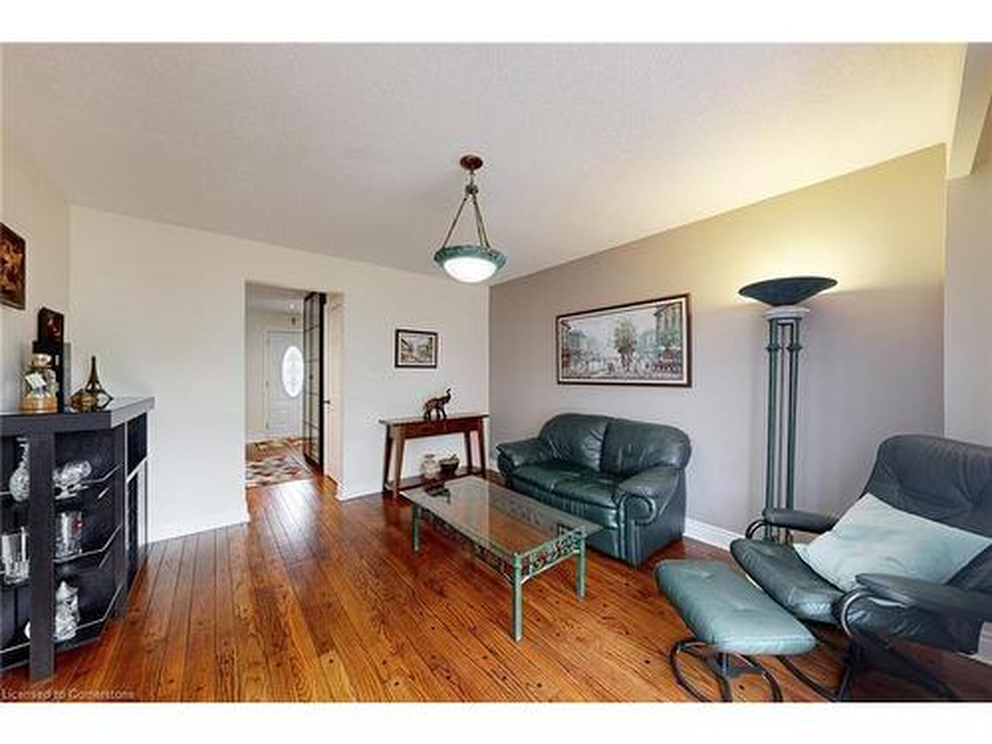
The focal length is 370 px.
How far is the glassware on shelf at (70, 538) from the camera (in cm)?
167.8
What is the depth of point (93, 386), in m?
1.877
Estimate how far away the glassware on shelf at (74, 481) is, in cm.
170.7
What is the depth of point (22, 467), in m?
1.561
